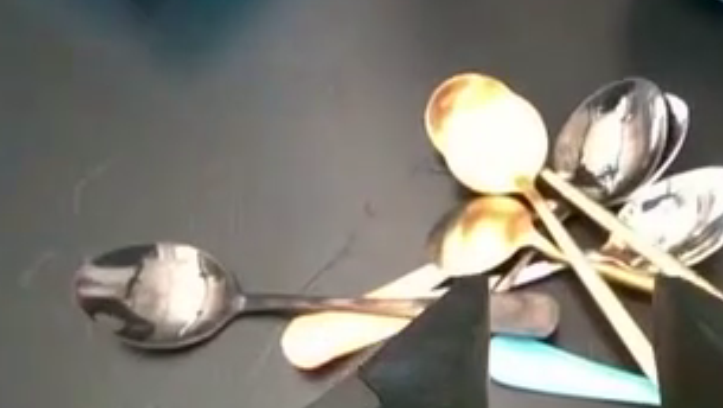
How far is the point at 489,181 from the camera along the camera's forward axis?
0.913 ft

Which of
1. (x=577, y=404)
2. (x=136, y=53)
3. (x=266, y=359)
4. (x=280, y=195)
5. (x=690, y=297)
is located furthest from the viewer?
(x=136, y=53)

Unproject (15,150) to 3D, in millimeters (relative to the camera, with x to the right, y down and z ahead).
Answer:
(-143, -23, 351)

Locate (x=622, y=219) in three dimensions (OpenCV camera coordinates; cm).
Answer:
(9.1, 0.6, 25.9)

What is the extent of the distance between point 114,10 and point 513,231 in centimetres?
23.5

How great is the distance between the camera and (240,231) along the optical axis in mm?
305

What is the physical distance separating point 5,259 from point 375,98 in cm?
15.5

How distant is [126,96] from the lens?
14.07 inches

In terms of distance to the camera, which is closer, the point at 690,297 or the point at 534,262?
the point at 690,297

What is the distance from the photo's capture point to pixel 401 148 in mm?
312

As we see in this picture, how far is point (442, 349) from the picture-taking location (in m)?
0.080

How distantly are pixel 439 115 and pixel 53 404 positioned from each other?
0.167 m

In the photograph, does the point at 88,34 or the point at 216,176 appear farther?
the point at 88,34

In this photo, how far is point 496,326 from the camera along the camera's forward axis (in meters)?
0.254

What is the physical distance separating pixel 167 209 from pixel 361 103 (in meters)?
0.088

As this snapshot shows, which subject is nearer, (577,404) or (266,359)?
(577,404)

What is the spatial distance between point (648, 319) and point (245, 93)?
0.195 metres

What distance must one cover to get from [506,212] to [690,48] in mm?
122

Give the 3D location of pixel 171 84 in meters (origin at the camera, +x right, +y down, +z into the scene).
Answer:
(-0.082, -0.053, 0.356)

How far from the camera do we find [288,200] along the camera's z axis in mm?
309

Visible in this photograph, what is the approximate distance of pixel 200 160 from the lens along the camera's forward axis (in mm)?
329

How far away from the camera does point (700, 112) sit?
29.5 cm

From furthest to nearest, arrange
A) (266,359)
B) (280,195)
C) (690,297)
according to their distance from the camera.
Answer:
(280,195) → (266,359) → (690,297)
